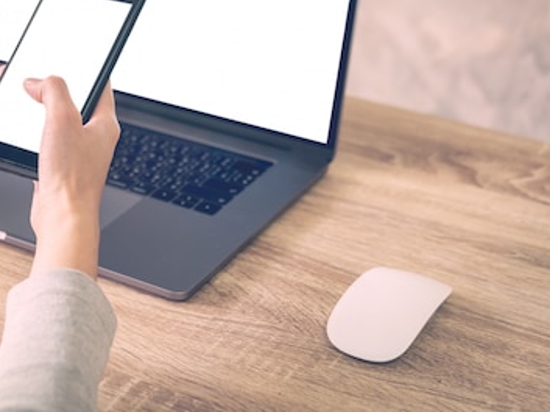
Prompt: Does the laptop at x=183, y=55 or the white mouse at x=384, y=312 sit farther from the camera?
Response: the laptop

Prompt: Between the spot at pixel x=186, y=30 and the spot at pixel x=56, y=125, which is at greater depth?
Response: the spot at pixel x=186, y=30

Prompt: How far off is the laptop keyboard at x=162, y=167 from whoever took this picture?
Response: approximately 4.3 feet

Prompt: At what distance from the camera does the spot at pixel x=203, y=308 appear?
Response: approximately 3.9 feet

Prompt: is the camera less than 2 feet away from the spot at pixel x=516, y=239
Reply YES or NO.
Response: NO

Prompt: Distance, the laptop keyboard at x=162, y=167 to the white mouse at x=384, y=312?
Response: approximately 0.8 feet

